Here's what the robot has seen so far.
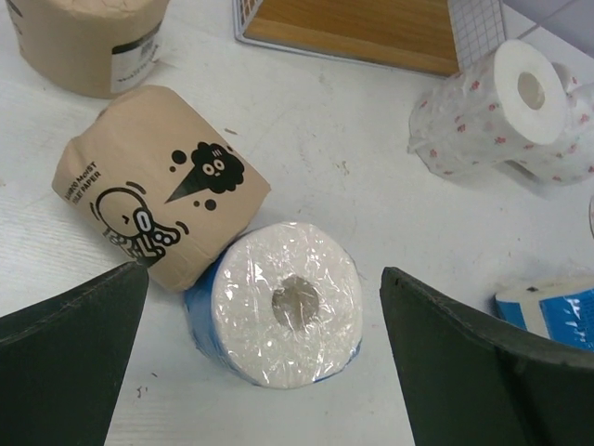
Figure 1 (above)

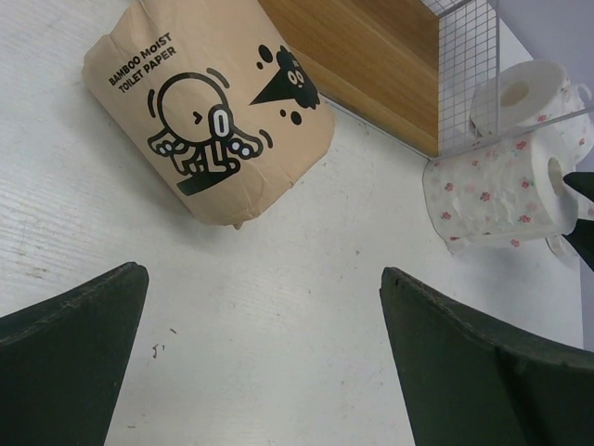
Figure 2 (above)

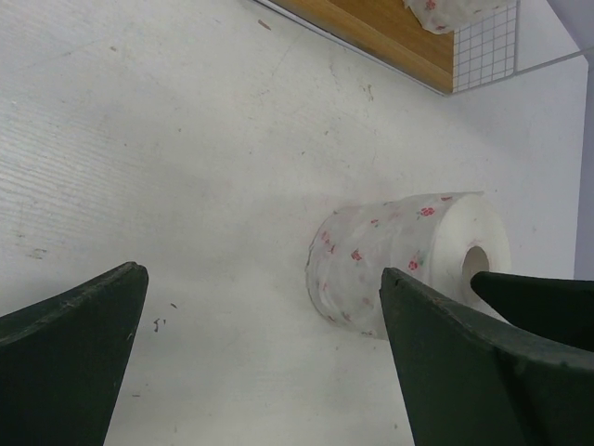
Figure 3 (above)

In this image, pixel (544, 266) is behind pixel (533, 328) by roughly 39.9 cm.
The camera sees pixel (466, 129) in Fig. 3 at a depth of 50.7 cm.
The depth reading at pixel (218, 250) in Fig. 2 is 28.5 cm.
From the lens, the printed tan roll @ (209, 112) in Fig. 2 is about 19.4 cm away.
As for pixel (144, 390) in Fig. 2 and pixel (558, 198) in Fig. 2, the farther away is pixel (558, 198) in Fig. 2.
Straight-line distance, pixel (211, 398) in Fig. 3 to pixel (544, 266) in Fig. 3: 59.0 cm.
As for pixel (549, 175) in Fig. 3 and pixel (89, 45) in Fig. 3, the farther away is pixel (549, 175) in Fig. 3.
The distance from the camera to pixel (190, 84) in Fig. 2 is 18.8 cm.
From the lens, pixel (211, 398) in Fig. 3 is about 27.7 cm away.
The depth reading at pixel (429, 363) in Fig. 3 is 10.3 cm.
